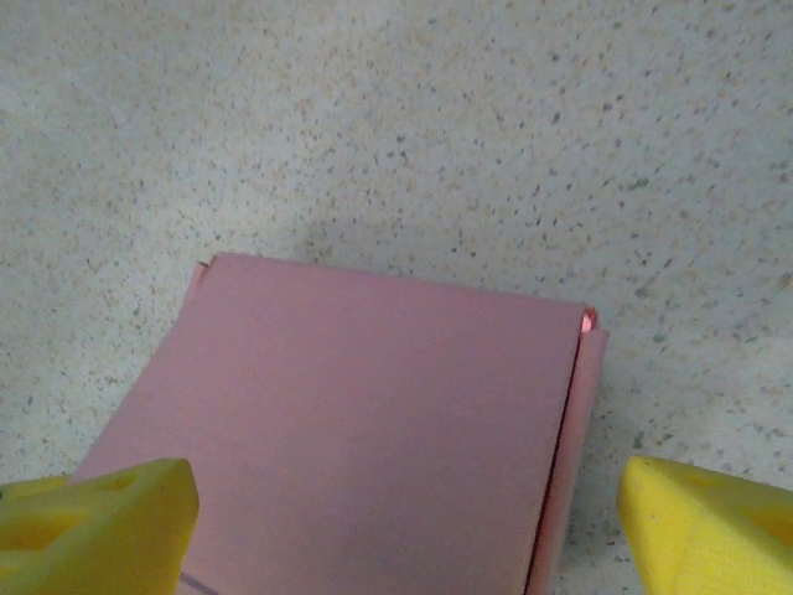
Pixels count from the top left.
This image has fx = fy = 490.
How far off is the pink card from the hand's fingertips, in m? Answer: 0.05m
